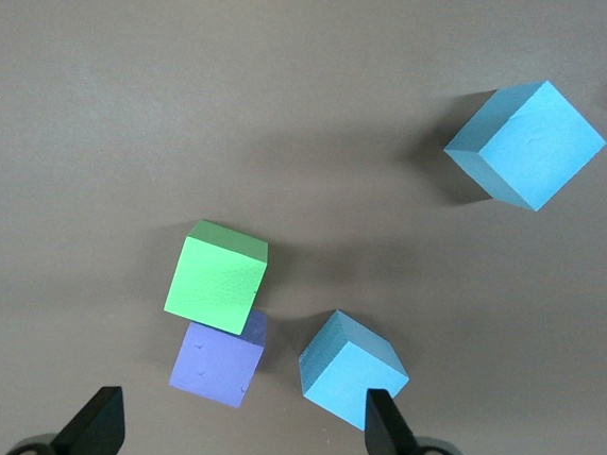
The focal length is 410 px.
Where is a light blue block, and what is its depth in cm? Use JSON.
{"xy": [352, 368], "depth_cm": 31.9}
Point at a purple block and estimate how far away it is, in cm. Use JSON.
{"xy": [215, 365], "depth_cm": 31.9}
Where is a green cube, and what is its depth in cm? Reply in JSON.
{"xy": [216, 279], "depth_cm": 29.5}
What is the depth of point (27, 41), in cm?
30.6
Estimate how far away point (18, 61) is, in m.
0.31
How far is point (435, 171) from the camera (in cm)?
33.4
